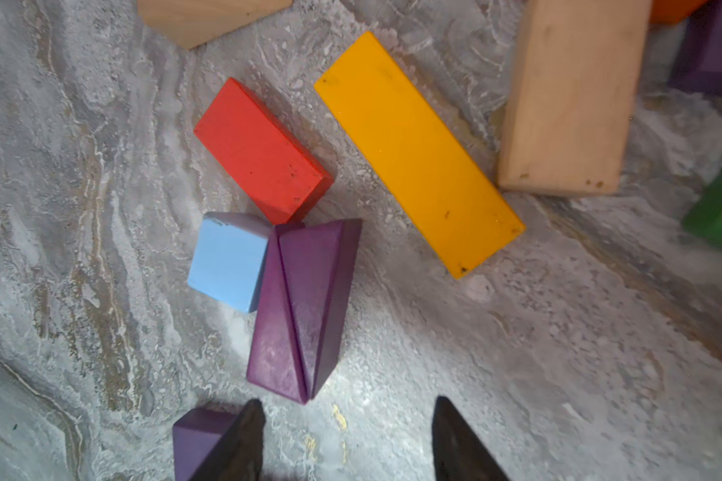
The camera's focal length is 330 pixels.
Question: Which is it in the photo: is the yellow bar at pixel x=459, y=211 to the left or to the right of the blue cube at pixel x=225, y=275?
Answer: right

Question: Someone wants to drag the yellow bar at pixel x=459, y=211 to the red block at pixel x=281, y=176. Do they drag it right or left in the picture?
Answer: left

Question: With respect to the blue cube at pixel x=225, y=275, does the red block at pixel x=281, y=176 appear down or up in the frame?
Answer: up

